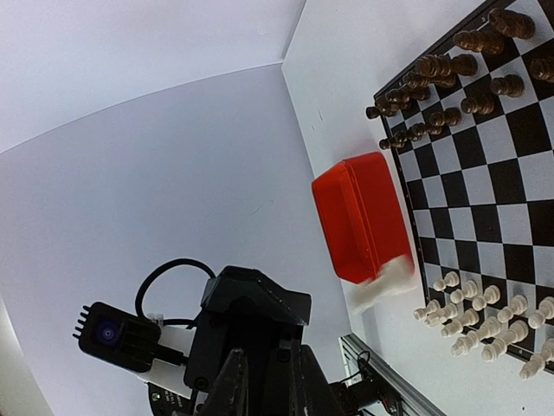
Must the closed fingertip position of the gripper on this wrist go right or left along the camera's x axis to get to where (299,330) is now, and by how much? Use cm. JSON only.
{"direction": "right", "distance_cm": 2.0}

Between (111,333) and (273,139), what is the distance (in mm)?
627

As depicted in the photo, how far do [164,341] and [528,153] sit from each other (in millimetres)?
275

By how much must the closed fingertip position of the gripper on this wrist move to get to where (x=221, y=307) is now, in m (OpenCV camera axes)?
(-0.028, 0.005, 0.070)

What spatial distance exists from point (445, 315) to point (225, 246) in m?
0.53

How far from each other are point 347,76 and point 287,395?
15.95 inches

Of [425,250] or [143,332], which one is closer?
[143,332]

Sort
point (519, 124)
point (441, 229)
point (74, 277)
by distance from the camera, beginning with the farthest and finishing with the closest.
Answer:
point (74, 277) > point (441, 229) > point (519, 124)

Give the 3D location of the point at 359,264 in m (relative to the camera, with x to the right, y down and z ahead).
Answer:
(0.159, 0.100, 0.510)

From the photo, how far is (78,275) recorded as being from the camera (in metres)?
0.65

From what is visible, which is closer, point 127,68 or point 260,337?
point 260,337

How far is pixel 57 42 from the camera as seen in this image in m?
0.36

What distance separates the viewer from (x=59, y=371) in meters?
0.62

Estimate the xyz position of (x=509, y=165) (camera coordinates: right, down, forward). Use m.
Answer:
(0.172, -0.031, 0.166)

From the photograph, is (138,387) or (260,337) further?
(138,387)

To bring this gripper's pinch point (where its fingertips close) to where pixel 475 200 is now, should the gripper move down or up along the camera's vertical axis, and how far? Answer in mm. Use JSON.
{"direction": "up", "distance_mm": 59}

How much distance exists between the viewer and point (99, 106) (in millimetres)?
640

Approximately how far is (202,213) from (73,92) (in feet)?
1.39

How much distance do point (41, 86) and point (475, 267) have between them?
2.480ft

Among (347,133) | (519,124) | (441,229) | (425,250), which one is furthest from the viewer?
(347,133)

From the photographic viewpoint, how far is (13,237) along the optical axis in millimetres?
624

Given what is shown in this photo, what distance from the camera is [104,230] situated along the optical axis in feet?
2.17

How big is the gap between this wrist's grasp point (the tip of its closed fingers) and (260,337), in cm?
8.7

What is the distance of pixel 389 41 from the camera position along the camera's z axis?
10.83 inches

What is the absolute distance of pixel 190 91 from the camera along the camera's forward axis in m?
0.70

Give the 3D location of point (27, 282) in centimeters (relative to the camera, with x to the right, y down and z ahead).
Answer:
(-68.5, 20.9, 62.5)

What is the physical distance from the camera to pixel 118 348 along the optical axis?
0.15m
